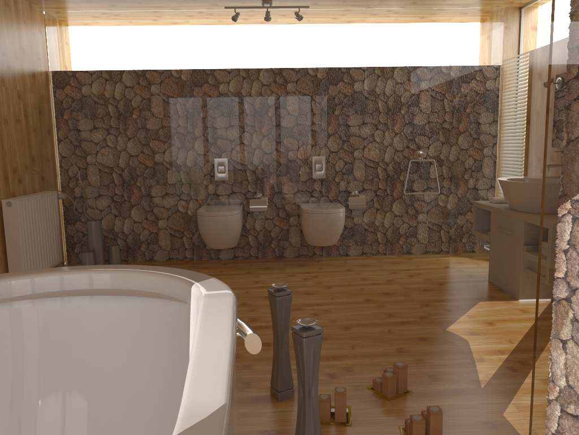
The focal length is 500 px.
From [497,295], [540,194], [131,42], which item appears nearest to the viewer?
[540,194]

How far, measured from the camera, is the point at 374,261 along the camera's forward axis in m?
4.47

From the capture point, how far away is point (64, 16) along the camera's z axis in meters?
4.27

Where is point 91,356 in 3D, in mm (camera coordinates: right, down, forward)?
(-570, 400, 1446)

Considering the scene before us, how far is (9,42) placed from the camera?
369 cm

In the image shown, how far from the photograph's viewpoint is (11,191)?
12.0 ft

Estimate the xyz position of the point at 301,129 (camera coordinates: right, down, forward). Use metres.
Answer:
(0.11, -0.79, 4.49)

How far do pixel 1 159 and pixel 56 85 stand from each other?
1.09 meters

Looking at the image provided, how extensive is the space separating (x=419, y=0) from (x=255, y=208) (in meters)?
2.22

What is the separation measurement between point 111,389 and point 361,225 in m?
3.44

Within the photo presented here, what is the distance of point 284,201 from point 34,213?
204 centimetres

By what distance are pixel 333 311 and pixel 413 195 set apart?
6.13 ft

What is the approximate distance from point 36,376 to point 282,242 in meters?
3.29

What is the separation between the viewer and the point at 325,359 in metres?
2.45

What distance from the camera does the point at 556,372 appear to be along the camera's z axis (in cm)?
154

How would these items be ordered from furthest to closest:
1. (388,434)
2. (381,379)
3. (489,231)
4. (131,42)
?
(131,42)
(489,231)
(381,379)
(388,434)

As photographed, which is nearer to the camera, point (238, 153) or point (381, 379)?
point (381, 379)

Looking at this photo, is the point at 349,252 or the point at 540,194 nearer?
the point at 540,194

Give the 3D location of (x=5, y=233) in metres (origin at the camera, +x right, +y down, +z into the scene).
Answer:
(-1.99, 0.11, 3.51)

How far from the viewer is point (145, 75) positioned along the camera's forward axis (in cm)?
437

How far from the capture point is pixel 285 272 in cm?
416

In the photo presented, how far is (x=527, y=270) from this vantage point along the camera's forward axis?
3224 mm
